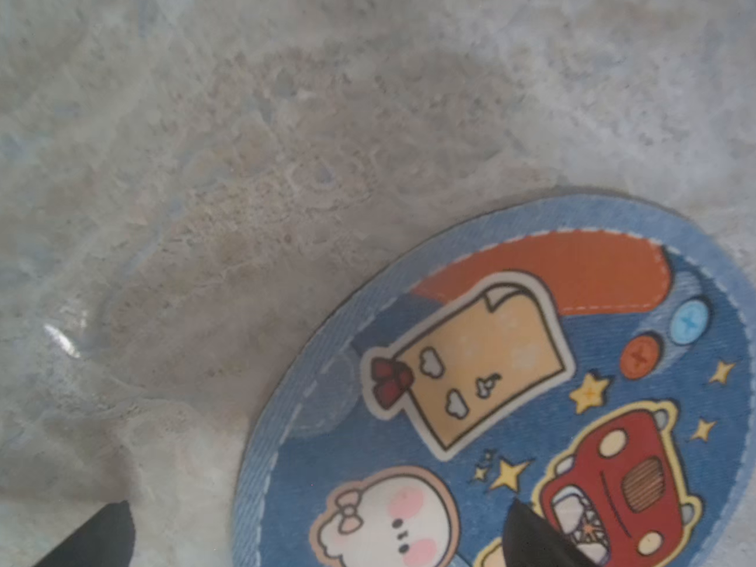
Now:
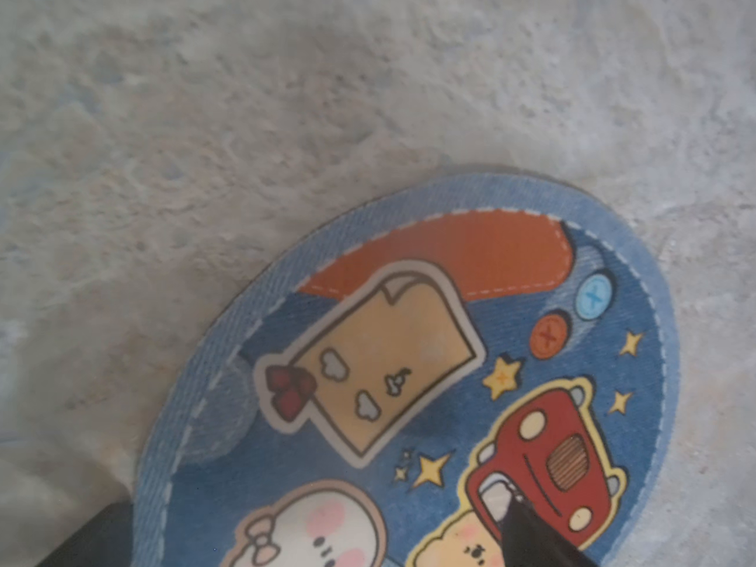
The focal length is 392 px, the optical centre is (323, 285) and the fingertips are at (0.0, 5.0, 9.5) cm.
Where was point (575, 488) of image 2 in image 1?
[648, 512]
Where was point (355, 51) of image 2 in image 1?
[494, 78]
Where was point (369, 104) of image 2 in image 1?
[500, 126]
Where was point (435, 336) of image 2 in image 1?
[528, 345]
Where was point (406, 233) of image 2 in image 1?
[512, 246]
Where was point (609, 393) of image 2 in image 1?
[693, 419]
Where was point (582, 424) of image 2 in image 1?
[662, 447]
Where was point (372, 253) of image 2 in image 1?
[479, 263]
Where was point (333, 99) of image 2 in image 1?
[469, 119]
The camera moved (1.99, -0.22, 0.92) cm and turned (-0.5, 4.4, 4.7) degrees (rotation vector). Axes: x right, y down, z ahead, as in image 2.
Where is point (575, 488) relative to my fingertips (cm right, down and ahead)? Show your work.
In image 1: (648, 512)
Lens distortion: small
Corrected for the turn = (648, 512) rotated by (0.5, -4.4, -4.7) degrees = (615, 470)
Disparity in x = 615 - 575 = 40 px
Pixels from centre = 615 - 323 = 292 px
Depth = (focal length · move right - pixels from centre · move ahead) / disparity = (392 · 1.99 - 292 · 0.92) / 40 = (780.08 - 268.64) / 40 = 511.44 / 40 = 12.8 cm
Right of the camera ≈ 8.3 cm
Down from the camera ≈ 6.2 cm
From the fingertips = (right, down, depth) - fingertips = (8.3, 6.2, 12.8) - (0.0, 5.0, 9.5) = (8.3, 1.2, 3.3) cm
Would closing now pinch that exact spot? no
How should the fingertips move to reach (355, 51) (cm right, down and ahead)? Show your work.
In image 1: (494, 78)
Lens distortion: small
Corrected for the turn = (494, 78) rotated by (0.5, -4.4, -4.7) degrees = (443, 68)
Disparity in x = 443 - 355 = 88 px
Pixels from centre = 443 - 323 = 120 px
Depth = (focal length · move right - pixels from centre · move ahead) / disparity = (392 · 1.99 - 120 · 0.92) / 88 = (780.08 - 110.4) / 88 = 669.68 / 88 = 7.6 cm
Right of the camera ≈ 0.6 cm
Down from the camera ≈ -4.3 cm
From the fingertips = (right, down, depth) - fingertips = (0.6, -4.3, 7.6) - (0.0, 5.0, 9.5) = (0.6, -9.3, -1.9) cm
Would closing now pinch that exact spot? no
